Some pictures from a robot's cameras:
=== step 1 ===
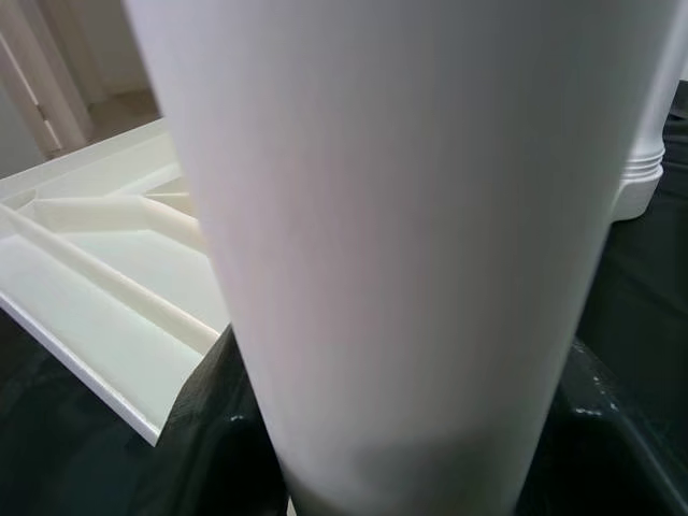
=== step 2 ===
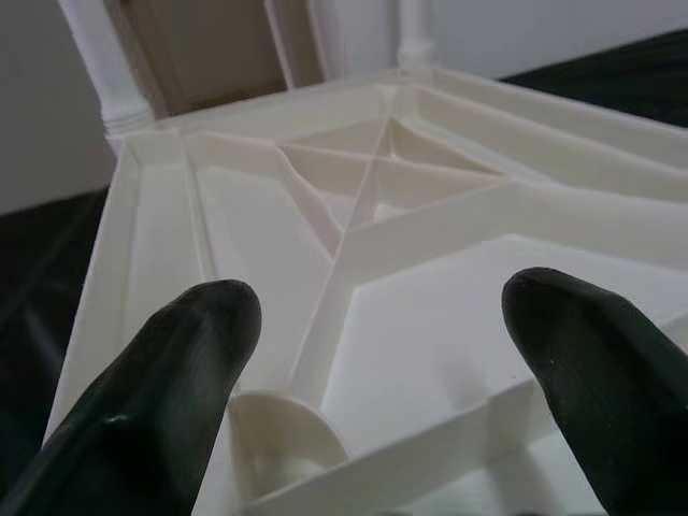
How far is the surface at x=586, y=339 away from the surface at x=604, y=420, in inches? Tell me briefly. Somewhere around 0.5 in.
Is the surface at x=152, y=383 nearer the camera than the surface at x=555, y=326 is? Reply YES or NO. YES.
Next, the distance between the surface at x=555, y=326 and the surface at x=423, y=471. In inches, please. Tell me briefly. Estimated: 2.2 in.
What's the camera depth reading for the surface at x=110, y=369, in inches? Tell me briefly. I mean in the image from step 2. It's roughly 2.6 in from the lens.
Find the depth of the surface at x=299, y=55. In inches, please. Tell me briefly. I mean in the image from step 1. 1.7 in or so.
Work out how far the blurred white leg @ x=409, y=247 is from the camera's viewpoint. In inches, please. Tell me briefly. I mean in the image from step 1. It's about 2.0 in away.
